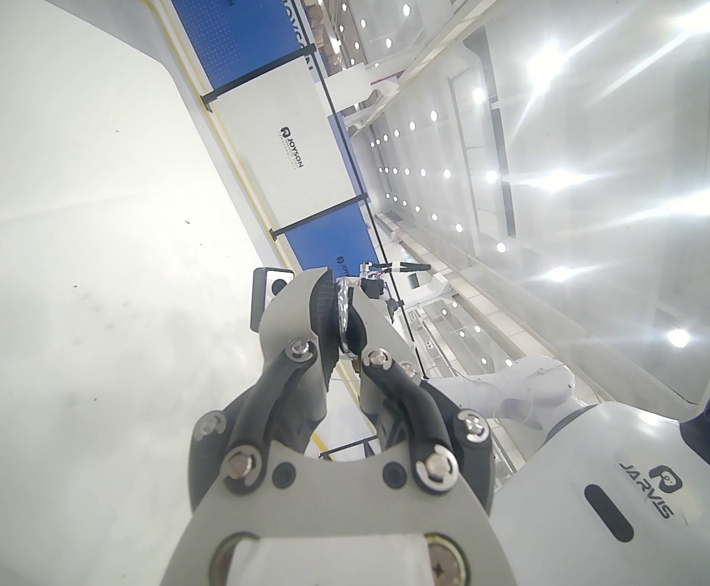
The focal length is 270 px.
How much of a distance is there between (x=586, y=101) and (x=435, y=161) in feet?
10.36

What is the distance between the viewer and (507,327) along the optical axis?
5.48m

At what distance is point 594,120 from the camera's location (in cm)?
303.0

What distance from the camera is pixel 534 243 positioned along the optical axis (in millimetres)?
4518

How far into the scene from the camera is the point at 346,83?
15.782 ft

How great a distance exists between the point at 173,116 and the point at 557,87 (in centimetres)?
485.8

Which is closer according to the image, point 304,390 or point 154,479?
point 304,390

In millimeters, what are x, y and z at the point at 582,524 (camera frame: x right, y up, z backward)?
(289, -282, -287)

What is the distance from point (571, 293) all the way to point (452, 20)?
15.508ft

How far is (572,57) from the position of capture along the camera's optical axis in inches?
115.65

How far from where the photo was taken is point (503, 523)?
36.9 centimetres

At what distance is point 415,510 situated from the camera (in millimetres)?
53

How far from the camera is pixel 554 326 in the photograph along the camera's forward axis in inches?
184.67

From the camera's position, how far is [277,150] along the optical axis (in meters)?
2.50

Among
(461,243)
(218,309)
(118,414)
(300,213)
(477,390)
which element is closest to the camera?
(118,414)

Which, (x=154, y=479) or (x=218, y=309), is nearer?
(x=154, y=479)

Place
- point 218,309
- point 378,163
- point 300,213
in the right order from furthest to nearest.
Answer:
point 378,163 → point 300,213 → point 218,309

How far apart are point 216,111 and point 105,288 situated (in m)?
2.84

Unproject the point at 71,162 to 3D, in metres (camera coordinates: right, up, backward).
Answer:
(-0.254, 0.121, -0.225)

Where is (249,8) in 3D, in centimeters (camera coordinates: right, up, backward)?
(-76.5, 229.2, -195.8)

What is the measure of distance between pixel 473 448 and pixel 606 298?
17.474 feet

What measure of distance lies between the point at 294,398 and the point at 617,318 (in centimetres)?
541.0

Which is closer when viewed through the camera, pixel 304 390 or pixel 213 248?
pixel 304 390
